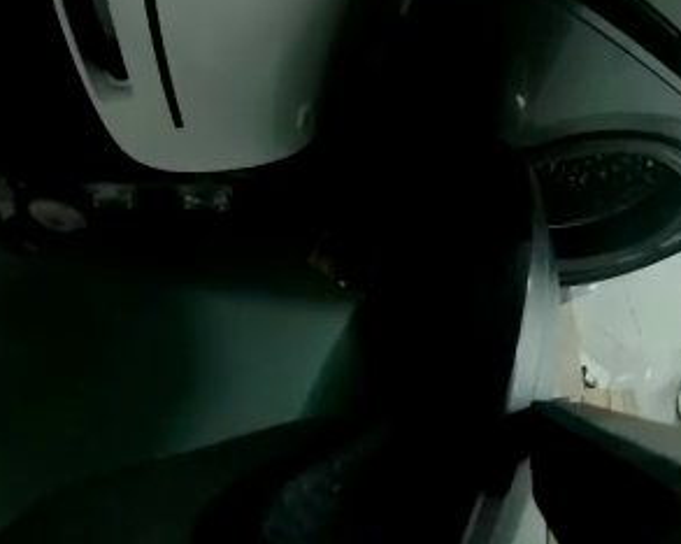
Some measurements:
The spot at pixel <596, 338> vs the spot at pixel <275, 303>, which is nearer the lens?

The spot at pixel <275, 303>

The spot at pixel <540, 19> — depth in cm?

~18.9 centimetres

between the spot at pixel <307, 366> and the spot at pixel <654, 375> which is further from camera

The spot at pixel <654, 375>

Could you estimate how far the spot at pixel <507, 77> is from the camera in cm?

~24.6 centimetres

Find the distance between the spot at pixel <665, 163> and the camera. [cm]

~27.4 centimetres

